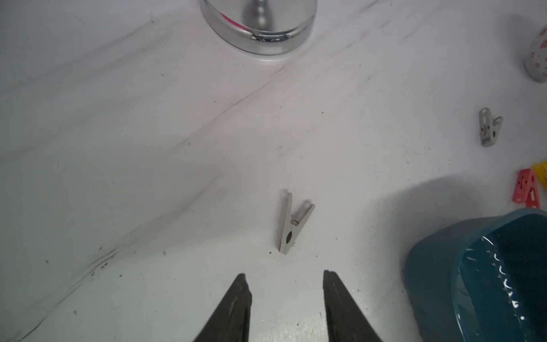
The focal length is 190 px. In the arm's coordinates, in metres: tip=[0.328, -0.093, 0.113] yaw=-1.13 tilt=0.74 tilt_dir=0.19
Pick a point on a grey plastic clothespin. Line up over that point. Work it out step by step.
Grey plastic clothespin: pixel (491, 126)
Going straight down, the gripper lands at: (257, 251)
Offset right in the image ≈ 0.338 m
Offset up in the image ≈ 0.151 m
Image right, in the arm's axes = (cos(yaw), sin(yaw)) = (cos(-1.13), sin(-1.13)) = (0.427, -0.904)
Image up, in the arm's axes = (-sin(yaw), cos(yaw)) = (0.904, 0.427)
Move = offset right · image right + offset up · image up = 0.338 · (0.427, -0.904) + 0.151 · (0.904, 0.427) = (0.281, -0.241) m
New position = tip + move = (0.328, -0.093) + (0.281, -0.241) = (0.609, -0.334) m
Length of the move = √(0.281² + (-0.241)²) = 0.370 m
Lined up before moving (within 0.02 m)? 0.370 ≥ 0.02, so no
